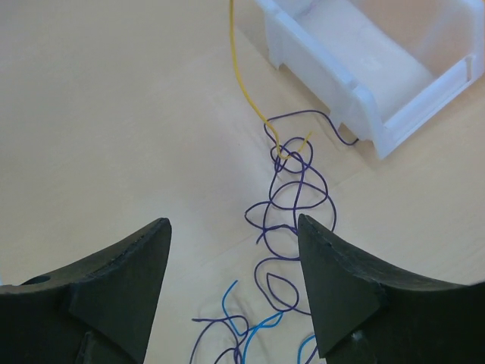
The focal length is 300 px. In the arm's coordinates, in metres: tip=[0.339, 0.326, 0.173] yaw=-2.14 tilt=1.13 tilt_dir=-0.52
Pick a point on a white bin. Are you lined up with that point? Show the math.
White bin: at (384, 62)
Spot straight below the gripper: (257, 241)
Error right in the picture ≈ 0.136 m
Error up in the picture ≈ 0.175 m
Picture right, in the arm's axes = (cos(yaw), sin(yaw)) = (cos(-2.14), sin(-2.14)) = (-0.539, -0.842)
Picture up, in the arm's axes = (-sin(yaw), cos(yaw)) = (0.842, -0.539)
Move = error right × picture right + error up × picture up = 0.136 × (-0.539, -0.842) + 0.175 × (0.842, -0.539) = (0.074, -0.209) m
Target = tip + move = (0.339, 0.326) + (0.074, -0.209) = (0.413, 0.117) m
Length of the move = √(0.074² + (-0.209)²) = 0.222 m
Lined up (within 0.02 m)? 0.222 ≥ 0.02, so no
